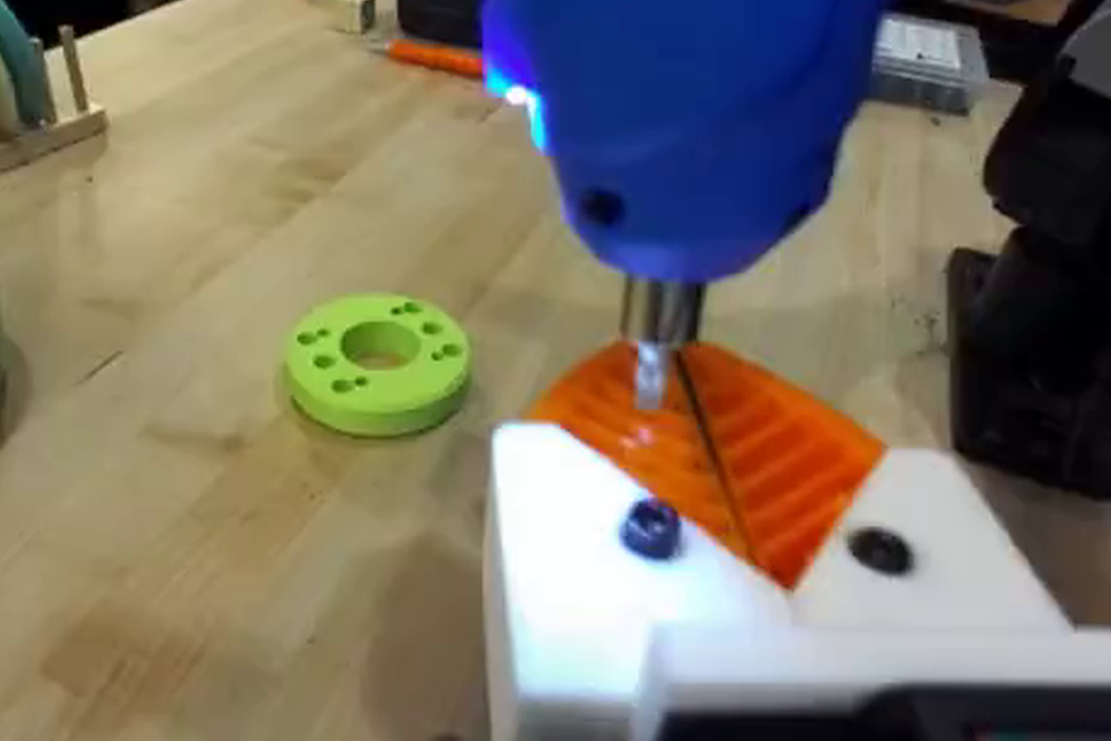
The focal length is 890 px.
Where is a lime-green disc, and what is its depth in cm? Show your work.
Location: (378, 347)
Edges: (286, 365), (469, 365)
Span in the image = 469 − 286 = 183 px
True span ≈ 8.4 cm
Depth = focal length × true span ÷ span in the image = 890 × 8.4 ÷ 183 = 40.9 cm
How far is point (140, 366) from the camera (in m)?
0.426
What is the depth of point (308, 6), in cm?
87.9
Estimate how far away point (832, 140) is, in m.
0.107
